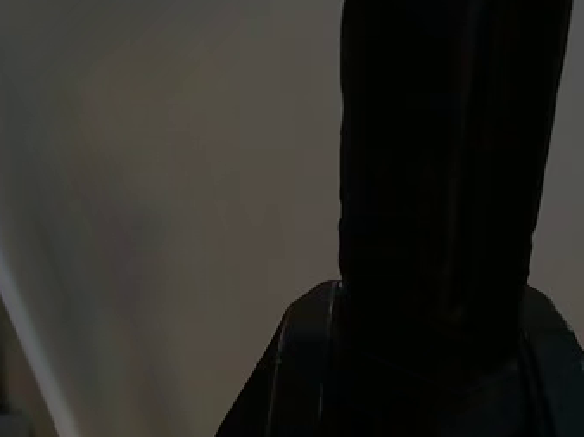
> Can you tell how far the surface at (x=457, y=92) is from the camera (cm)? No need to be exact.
6
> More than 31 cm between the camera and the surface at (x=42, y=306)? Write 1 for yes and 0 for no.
1
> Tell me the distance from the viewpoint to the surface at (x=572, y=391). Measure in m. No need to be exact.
0.07
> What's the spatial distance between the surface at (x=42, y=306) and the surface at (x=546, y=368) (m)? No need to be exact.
0.73
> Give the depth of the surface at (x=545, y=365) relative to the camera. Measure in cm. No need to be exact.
8
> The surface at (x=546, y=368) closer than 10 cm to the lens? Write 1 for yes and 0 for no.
1
